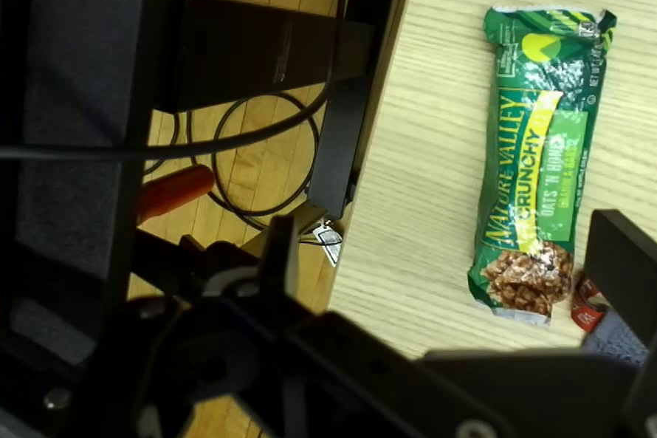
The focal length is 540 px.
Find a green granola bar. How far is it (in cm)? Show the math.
Pixel: (551, 40)
Edges: (530, 321), (550, 9)
Span in pixels = sqrt((550 - 530)^2 + (321 - 9)^2) = 313 px
True span ≈ 13.0 cm
Distance from the camera = focal length * true span / span in pixels = 540 * 13.0 / 313 = 22.4 cm
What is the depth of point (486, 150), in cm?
24.3
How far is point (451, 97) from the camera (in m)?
0.242
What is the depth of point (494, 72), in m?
0.217
